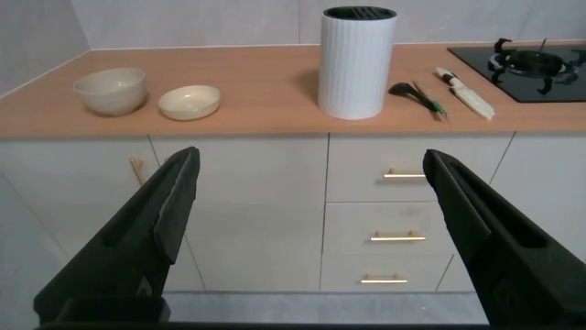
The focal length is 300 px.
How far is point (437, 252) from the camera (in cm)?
85.5
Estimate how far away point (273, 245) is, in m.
0.824
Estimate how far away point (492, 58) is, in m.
0.868
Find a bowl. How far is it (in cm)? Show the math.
Pixel: (179, 102)
Edge pixels: (159, 107), (219, 98)
Size in pixels = √((219 - 159)² + (107 - 98)²) = 61 px
Actual size ≈ 12.3 cm
Distance = focal length · actual size / size in pixels = 300 · 12.3 / 61 = 60.5 cm
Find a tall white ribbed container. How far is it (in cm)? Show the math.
Pixel: (357, 39)
Edge pixels: (320, 60), (389, 65)
Size in pixels = √((389 - 320)² + (65 - 60)²) = 69 px
Actual size ≈ 12.5 cm
Distance = focal length · actual size / size in pixels = 300 · 12.5 / 69 = 54.3 cm
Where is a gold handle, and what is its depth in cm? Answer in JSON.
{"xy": [412, 237], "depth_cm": 78.2}
